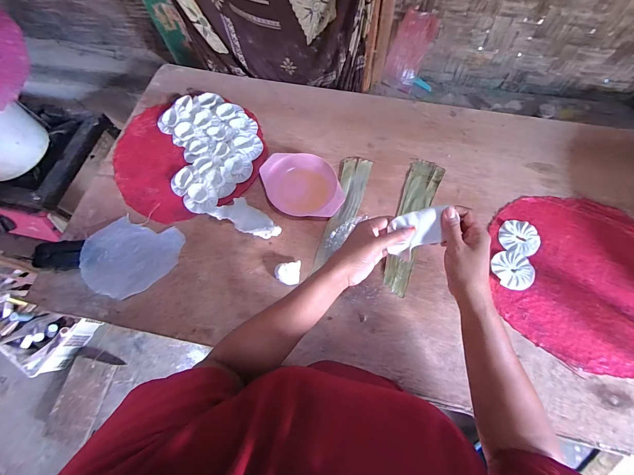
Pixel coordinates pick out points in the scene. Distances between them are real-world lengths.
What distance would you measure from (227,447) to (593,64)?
105.9cm

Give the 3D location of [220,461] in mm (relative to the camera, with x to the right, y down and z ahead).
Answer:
(-67, 155, 207)

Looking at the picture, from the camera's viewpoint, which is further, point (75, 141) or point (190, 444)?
point (75, 141)

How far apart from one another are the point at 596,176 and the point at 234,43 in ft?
2.78

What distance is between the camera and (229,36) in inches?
27.14

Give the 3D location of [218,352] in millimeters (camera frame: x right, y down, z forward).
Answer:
(-130, 152, 395)

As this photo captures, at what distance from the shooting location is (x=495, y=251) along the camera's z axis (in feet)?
1.90

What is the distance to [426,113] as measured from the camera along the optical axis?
2.327ft

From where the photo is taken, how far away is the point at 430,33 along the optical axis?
2.429 feet

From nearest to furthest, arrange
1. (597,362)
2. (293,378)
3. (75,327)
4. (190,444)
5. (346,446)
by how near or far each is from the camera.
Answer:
(190,444) < (346,446) < (293,378) < (597,362) < (75,327)

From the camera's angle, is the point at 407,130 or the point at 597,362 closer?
the point at 597,362

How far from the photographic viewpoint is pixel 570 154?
647 mm

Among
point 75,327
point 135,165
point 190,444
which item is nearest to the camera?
point 190,444

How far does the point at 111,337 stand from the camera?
4.648 ft

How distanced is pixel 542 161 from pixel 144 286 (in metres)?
0.86

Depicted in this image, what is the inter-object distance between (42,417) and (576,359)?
2017mm

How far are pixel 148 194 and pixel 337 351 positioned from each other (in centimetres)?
51.2

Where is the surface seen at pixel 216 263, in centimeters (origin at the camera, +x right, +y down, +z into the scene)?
(-19.9, 5.2, 59.1)

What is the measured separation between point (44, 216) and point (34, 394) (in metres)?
1.16

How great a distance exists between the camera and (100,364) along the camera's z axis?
131.4cm

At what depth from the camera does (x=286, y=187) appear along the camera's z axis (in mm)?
630

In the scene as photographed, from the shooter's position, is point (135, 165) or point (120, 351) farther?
point (120, 351)

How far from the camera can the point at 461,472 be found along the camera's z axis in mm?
248
